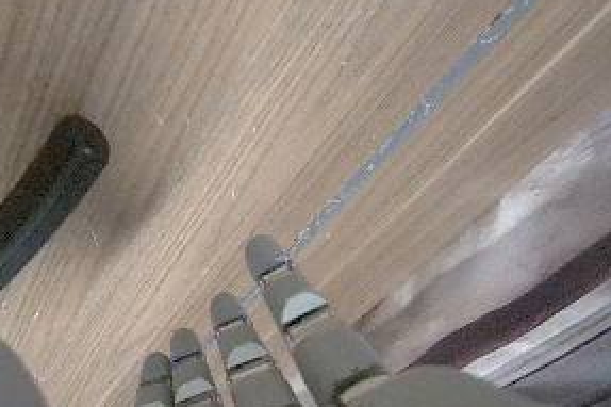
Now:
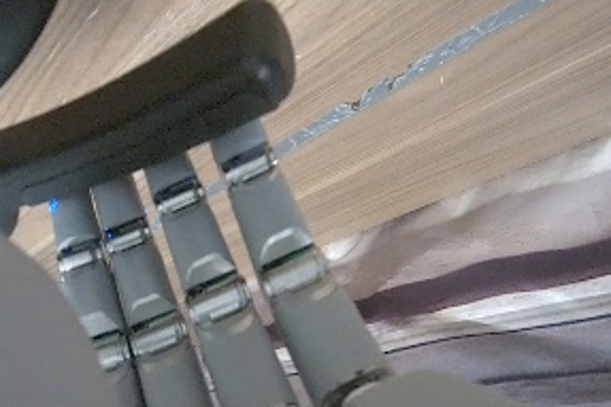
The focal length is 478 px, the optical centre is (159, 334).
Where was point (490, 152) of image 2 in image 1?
[406, 252]
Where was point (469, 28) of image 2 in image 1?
[327, 204]
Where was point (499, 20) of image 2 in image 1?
[346, 190]
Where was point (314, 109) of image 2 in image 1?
[236, 292]
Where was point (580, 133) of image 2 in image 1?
[472, 211]
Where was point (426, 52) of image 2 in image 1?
[304, 227]
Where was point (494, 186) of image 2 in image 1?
[426, 270]
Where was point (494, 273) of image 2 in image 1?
[461, 343]
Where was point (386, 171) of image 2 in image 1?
[325, 298]
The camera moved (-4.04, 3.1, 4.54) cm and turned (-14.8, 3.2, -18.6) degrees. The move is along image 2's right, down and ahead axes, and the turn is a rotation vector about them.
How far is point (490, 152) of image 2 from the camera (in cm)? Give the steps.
In image 1: (406, 252)
Lens distortion: small, but non-square pixels can throw off triangulation
Estimated depth: about 42.5 cm
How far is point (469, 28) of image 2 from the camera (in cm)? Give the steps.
In image 1: (327, 204)
Lens distortion: small, but non-square pixels can throw off triangulation
Estimated depth: about 27.0 cm
